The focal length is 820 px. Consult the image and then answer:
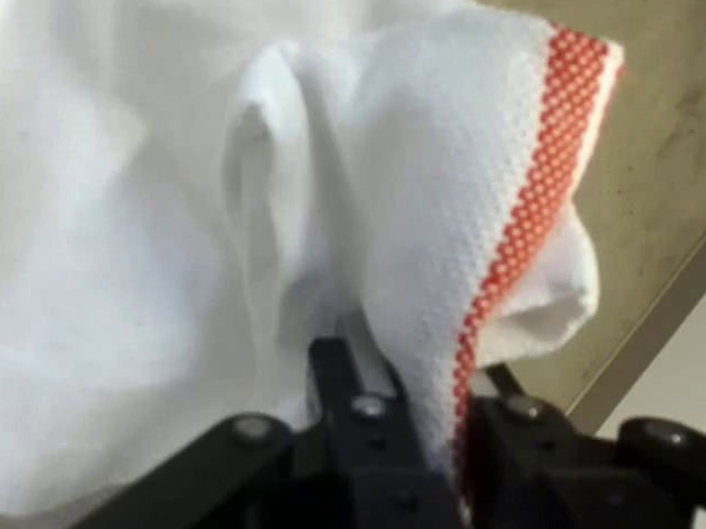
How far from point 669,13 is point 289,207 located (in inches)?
80.59

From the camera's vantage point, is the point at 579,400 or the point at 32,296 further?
the point at 579,400

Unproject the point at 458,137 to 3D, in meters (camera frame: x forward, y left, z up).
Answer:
(0.130, -0.016, 0.020)

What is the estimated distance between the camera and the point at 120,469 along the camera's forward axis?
17.1cm

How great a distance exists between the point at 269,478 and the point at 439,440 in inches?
1.57

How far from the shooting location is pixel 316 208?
15.1cm

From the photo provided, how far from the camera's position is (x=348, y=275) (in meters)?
0.151

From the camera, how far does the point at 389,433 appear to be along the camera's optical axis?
0.404ft

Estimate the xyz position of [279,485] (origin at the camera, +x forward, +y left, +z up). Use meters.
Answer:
(0.113, 0.010, -0.031)

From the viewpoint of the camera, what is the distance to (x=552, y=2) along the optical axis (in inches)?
68.65

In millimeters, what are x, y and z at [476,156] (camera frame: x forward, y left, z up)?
(129, -19, 17)

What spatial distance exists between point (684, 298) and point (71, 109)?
2327 mm

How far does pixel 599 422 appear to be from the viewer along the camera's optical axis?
217.0 cm

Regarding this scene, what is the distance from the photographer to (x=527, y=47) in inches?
5.10

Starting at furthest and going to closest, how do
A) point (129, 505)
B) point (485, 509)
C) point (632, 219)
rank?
point (632, 219), point (485, 509), point (129, 505)

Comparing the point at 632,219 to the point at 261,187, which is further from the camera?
the point at 632,219

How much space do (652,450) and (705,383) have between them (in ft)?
7.051

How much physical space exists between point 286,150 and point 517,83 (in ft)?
0.138

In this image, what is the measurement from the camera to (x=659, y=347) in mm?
2227

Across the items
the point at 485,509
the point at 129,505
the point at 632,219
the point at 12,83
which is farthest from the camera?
the point at 632,219

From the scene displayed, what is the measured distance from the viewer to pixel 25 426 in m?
0.169
